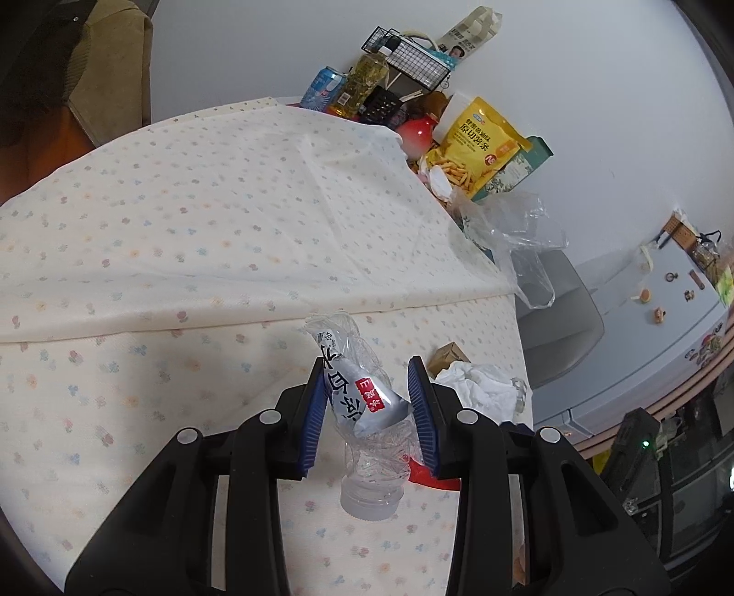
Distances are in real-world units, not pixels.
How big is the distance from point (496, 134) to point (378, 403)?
0.78 m

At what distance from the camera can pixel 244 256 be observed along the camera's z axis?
0.22 metres

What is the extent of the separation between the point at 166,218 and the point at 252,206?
3.62 inches

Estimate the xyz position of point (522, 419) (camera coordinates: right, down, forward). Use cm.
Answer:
(23.0, 18.6, 34.2)

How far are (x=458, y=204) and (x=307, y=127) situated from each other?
33.8 cm

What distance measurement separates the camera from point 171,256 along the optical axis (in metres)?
0.18

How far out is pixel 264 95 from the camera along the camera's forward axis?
81.9 centimetres

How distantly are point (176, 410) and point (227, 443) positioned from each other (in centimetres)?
10.1

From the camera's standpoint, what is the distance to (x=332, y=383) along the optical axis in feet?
0.36

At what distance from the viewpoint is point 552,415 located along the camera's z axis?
942mm

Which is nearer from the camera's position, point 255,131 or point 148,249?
point 148,249

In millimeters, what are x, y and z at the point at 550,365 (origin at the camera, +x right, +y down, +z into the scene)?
(497, 194, 630)

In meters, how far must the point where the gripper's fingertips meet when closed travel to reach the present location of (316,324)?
0.03

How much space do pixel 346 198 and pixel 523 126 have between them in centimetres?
81.2

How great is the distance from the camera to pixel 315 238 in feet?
0.94

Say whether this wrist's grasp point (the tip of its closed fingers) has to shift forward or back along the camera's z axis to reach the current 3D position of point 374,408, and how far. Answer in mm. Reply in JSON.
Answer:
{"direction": "back", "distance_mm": 29}

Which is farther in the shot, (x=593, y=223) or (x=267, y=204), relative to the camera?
(x=593, y=223)

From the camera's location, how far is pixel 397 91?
66.2 centimetres

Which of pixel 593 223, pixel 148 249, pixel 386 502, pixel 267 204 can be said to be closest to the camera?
pixel 386 502

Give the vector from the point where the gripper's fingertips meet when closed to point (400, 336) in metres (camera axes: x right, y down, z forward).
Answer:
(0.035, 0.009, 0.154)

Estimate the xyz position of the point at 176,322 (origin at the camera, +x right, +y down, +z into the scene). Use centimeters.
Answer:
(-12.0, 1.8, 14.8)

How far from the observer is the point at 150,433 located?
111mm

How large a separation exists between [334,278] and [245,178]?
0.523 ft

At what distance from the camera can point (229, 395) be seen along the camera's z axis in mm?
156

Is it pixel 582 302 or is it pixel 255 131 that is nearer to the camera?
pixel 255 131

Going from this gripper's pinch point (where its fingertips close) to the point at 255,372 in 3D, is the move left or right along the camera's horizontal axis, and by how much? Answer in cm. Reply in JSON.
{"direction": "left", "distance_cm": 7.5}

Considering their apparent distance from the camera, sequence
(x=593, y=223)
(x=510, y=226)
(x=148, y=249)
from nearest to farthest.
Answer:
(x=148, y=249), (x=510, y=226), (x=593, y=223)
